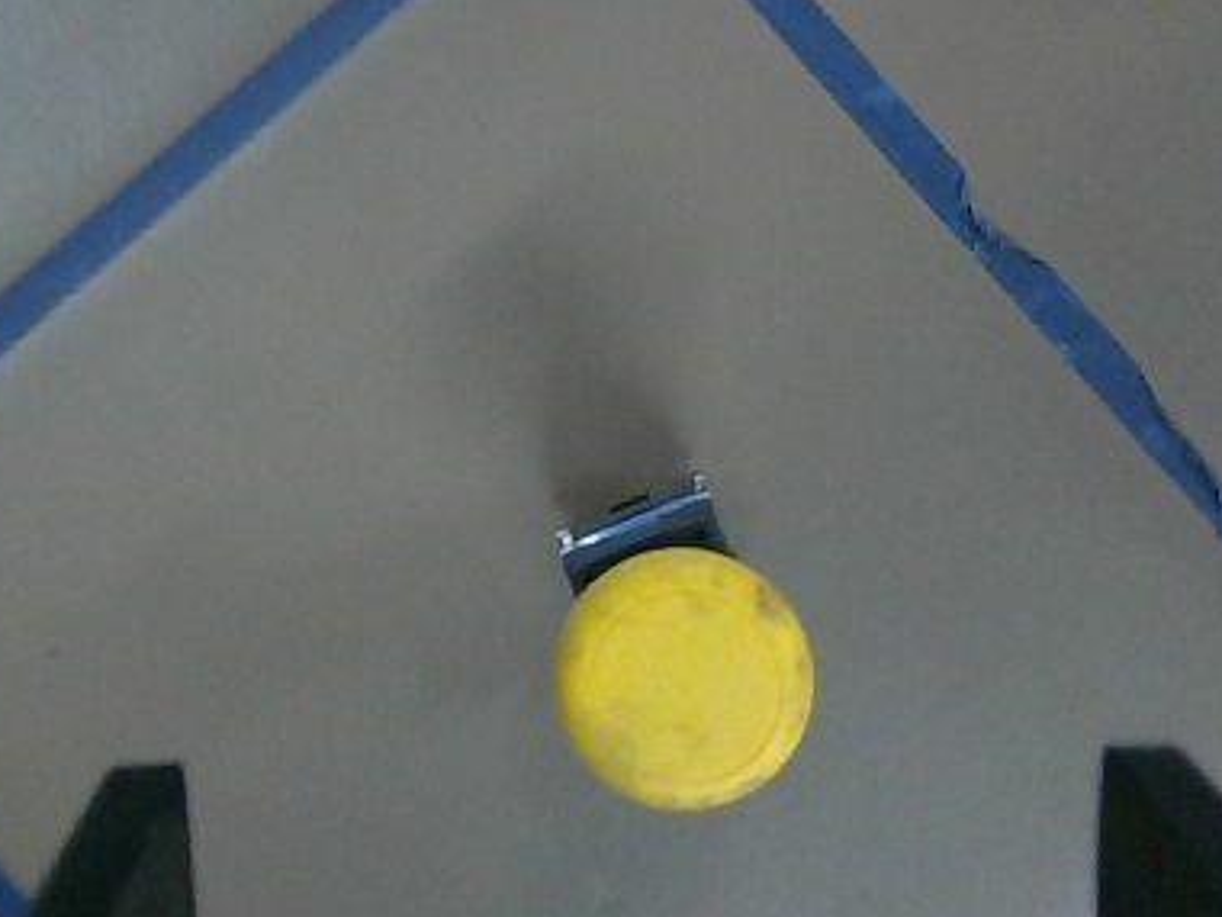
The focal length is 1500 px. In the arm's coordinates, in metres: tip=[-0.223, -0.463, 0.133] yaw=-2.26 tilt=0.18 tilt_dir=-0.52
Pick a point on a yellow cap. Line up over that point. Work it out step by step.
Yellow cap: at (686, 651)
Where the gripper would land: (619, 663)
Error right in the picture ≈ 0.010 m
Error up in the picture ≈ 0.002 m
Picture right, in the arm's axes = (cos(yaw), sin(yaw)) = (cos(-2.26), sin(-2.26)) = (-0.636, -0.772)
Picture up, in the arm's axes = (-sin(yaw), cos(yaw)) = (0.772, -0.636)
Move = error right × picture right + error up × picture up = 0.010 × (-0.636, -0.772) + 0.002 × (0.772, -0.636) = (-0.005, -0.009) m
New position = tip + move = (-0.223, -0.463) + (-0.005, -0.009) = (-0.228, -0.472) m
Distance to move = √((-0.005)² + (-0.009)²) = 0.010 m
Lined up already (within 0.02 m)? 0.010 < 0.02, so yes
